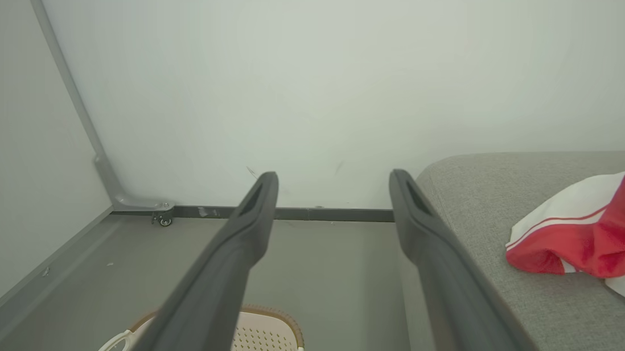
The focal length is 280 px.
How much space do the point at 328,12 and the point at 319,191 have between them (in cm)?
47.6

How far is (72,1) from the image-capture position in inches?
28.52

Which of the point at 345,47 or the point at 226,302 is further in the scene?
the point at 345,47

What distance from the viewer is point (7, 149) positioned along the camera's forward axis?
66.5 centimetres

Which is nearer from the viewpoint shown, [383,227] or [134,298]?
[134,298]

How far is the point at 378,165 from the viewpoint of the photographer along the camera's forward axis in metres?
0.806

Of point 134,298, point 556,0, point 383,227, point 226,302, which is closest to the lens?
point 226,302

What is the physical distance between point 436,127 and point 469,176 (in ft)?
1.104

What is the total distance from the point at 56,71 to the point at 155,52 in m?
0.315

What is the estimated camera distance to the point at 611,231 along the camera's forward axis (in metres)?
0.212

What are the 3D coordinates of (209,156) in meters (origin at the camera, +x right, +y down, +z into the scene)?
(-0.315, -0.058, 0.882)

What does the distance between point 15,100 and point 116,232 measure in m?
0.469

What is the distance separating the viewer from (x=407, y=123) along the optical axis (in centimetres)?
73.2

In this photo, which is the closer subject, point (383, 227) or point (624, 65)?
point (624, 65)

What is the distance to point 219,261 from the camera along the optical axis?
0.074 m

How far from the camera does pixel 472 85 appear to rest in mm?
659

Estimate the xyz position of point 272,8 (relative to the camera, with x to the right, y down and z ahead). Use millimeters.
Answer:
(-90, -377, 658)

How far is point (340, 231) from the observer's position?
34.60 inches

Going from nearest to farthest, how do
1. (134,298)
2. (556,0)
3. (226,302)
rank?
(226,302) → (556,0) → (134,298)

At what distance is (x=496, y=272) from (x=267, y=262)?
625mm

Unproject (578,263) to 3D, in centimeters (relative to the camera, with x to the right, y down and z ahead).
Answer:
(21.7, 7.2, 21.3)

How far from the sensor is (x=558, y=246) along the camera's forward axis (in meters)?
0.227

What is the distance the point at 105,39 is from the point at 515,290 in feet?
3.323
